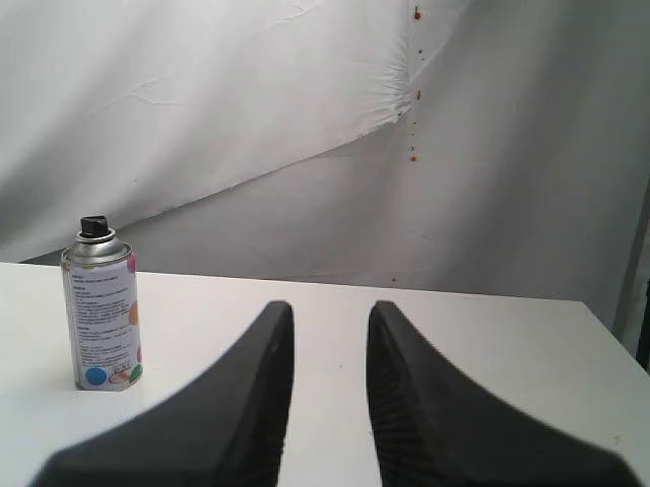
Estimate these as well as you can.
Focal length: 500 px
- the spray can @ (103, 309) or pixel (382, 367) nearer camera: Pixel (382, 367)
